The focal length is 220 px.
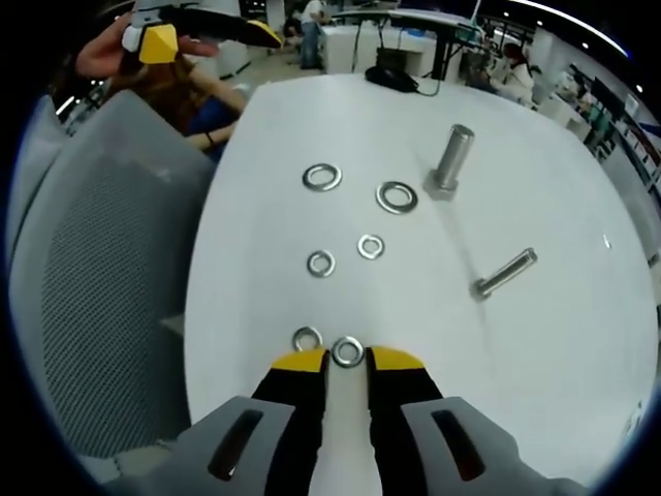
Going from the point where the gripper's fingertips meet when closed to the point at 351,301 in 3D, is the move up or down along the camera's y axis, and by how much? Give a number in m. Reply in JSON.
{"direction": "up", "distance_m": 0.030}

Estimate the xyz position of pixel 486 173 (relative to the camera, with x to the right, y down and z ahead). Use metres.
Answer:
(0.170, -0.091, 0.199)

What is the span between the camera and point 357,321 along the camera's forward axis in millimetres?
133

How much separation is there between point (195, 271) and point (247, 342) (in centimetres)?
7.6

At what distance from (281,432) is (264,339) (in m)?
0.088

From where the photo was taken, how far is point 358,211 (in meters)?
0.173

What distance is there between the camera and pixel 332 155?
0.684ft

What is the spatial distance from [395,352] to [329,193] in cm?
13.6

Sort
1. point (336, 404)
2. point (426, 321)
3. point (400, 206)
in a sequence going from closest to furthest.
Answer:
1. point (336, 404)
2. point (426, 321)
3. point (400, 206)

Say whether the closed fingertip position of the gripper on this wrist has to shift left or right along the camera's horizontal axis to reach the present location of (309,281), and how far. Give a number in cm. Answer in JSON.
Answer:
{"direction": "left", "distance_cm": 2.4}

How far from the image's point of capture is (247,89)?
70.3 cm

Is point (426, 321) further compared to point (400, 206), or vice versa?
point (400, 206)

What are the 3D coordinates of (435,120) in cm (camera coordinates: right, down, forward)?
(13.8, -18.9, 25.2)

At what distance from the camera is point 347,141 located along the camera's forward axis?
8.70 inches

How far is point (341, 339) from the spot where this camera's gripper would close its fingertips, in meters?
0.009

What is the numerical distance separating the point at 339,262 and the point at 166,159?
0.224 metres

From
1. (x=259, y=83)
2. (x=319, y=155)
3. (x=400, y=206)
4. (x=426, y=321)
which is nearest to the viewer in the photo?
(x=426, y=321)

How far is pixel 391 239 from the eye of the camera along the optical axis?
0.160m

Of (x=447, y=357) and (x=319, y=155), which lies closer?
(x=447, y=357)

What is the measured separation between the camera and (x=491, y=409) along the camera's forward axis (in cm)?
9.4

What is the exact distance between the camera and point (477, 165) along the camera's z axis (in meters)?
0.204

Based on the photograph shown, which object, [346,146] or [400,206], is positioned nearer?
[400,206]

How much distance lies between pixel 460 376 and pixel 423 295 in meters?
0.063

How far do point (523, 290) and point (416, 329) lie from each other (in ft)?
0.348

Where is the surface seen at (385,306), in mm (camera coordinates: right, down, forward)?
(30, 35, 136)

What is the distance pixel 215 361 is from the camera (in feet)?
0.391

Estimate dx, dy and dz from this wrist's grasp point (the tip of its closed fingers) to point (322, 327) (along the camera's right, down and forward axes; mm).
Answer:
(-15, -15, 6)
